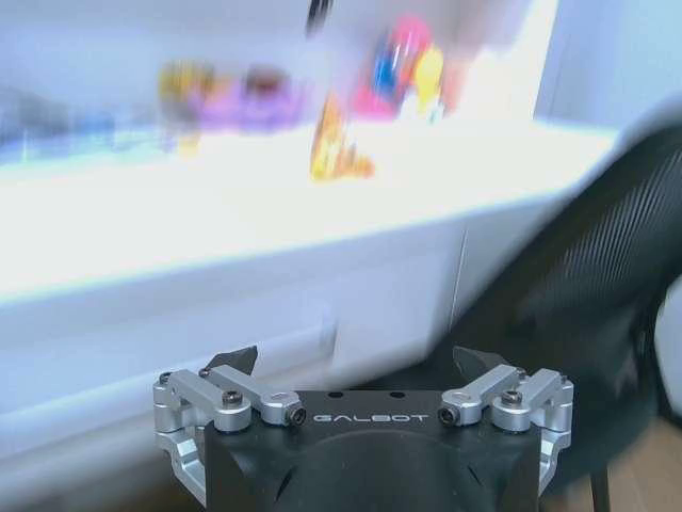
Q: Tell me the distance from the camera to the point at (240, 192). (Unit: centimeters)
A: 37
Q: Guess how far the point at (193, 212) is from the lens. (Unit: centimeters)
A: 33
Q: Depth reading at the point at (117, 250) in centimeters?
A: 26
Q: Is the separation between the point at (157, 184) and the camera under 19 cm?
A: no
Q: I'd like the distance from the camera to the point at (51, 201). (Unit: centimeters)
A: 33
